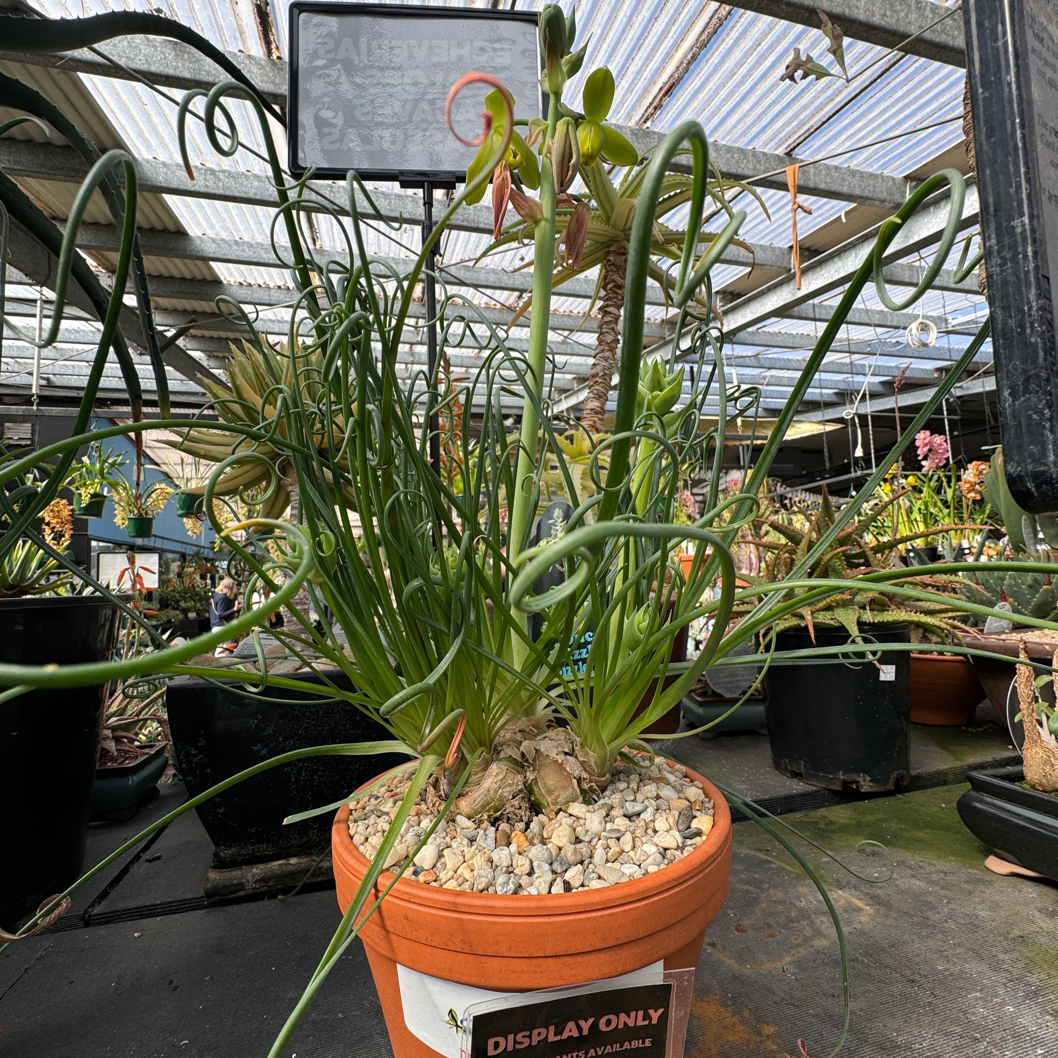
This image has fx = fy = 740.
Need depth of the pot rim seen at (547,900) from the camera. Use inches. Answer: approximately 14.6in
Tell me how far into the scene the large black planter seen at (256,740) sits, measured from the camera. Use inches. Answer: approximately 25.1in
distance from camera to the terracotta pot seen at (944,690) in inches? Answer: approximately 46.7in
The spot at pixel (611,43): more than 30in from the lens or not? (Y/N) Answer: Y
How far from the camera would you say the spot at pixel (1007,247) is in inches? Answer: approximately 14.8in
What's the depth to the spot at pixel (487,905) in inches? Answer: approximately 14.6in
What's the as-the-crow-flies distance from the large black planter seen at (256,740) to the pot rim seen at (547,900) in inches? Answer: approximately 14.2in
